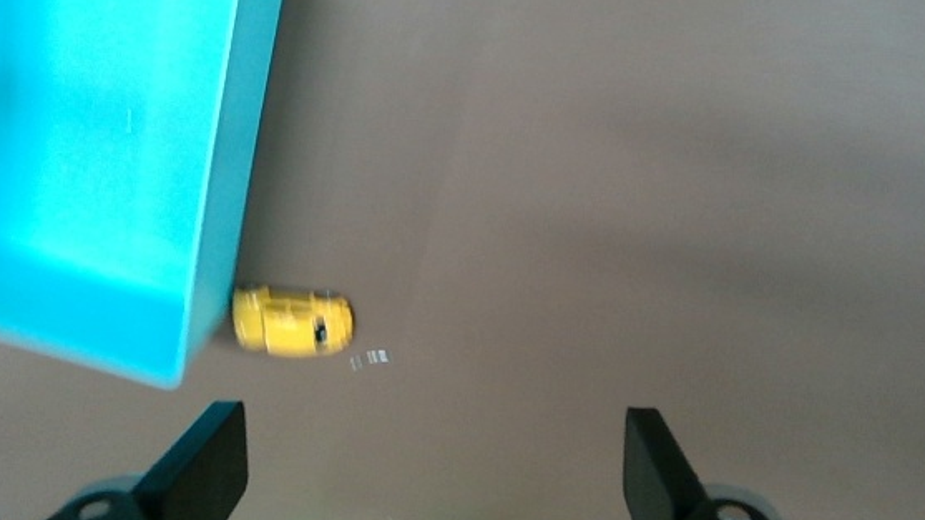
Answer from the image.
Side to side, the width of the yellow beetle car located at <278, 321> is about 5.5 cm.
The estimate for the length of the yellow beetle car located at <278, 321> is 10.6 cm.
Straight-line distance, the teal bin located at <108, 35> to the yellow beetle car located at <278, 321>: 27.5 cm.
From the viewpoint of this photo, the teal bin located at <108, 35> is 52.6 cm away.
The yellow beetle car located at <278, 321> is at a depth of 55.1 cm.
